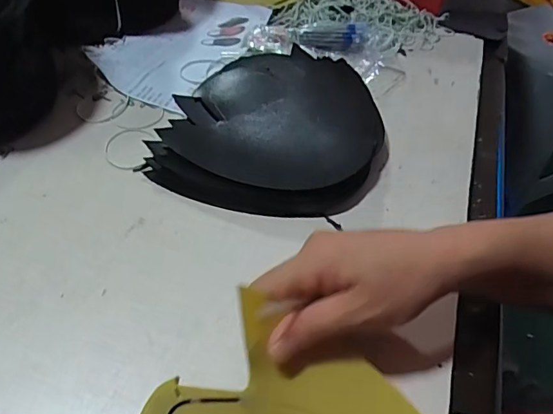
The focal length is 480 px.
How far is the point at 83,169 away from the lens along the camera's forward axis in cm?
43.3

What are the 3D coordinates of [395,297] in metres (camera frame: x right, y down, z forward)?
(0.067, 0.051, 0.271)

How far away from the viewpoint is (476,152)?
1.536 ft

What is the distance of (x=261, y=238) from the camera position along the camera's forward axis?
0.389m

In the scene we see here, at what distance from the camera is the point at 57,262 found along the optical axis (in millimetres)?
368

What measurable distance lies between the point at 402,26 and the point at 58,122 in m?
0.405

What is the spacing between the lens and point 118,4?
54.2cm

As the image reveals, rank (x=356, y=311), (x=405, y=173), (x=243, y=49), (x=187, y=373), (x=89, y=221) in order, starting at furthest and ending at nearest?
(x=243, y=49)
(x=405, y=173)
(x=89, y=221)
(x=187, y=373)
(x=356, y=311)

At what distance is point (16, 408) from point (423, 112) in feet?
1.407

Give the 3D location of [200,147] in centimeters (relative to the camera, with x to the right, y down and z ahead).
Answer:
(-6.7, -5.3, 42.4)

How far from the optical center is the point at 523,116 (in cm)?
110.2

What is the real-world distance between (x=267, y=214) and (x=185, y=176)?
8.0 centimetres

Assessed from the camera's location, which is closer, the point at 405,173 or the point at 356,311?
the point at 356,311

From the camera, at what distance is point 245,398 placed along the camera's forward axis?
0.275 metres

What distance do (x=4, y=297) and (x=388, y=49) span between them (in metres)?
0.455

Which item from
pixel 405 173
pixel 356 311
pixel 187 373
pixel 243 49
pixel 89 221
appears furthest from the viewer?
pixel 243 49

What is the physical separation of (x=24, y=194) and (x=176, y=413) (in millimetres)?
251

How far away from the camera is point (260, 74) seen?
0.479 m

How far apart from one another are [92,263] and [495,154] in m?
0.382

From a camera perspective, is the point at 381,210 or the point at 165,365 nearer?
the point at 165,365

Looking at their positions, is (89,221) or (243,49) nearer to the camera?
(89,221)

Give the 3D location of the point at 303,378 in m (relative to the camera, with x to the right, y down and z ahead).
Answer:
(0.016, 0.103, 0.288)

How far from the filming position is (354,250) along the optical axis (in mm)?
280
